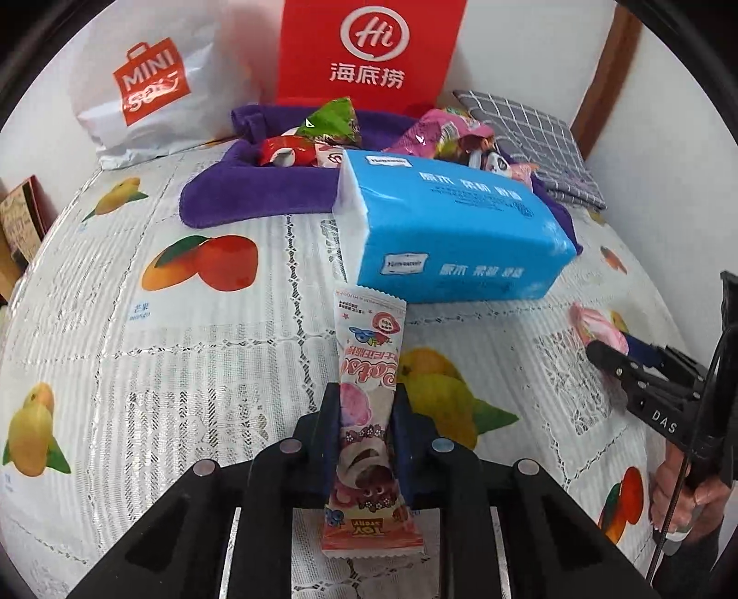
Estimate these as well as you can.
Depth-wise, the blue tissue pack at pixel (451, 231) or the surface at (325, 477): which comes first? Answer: the surface at (325, 477)
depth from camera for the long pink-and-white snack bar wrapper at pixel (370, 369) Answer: 10.9 centimetres
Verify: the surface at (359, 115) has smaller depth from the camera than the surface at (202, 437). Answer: no
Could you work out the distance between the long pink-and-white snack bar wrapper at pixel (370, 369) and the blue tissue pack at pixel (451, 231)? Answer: 7.6 centimetres
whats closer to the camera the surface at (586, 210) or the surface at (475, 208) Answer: the surface at (475, 208)
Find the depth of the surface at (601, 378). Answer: 16.1 centimetres
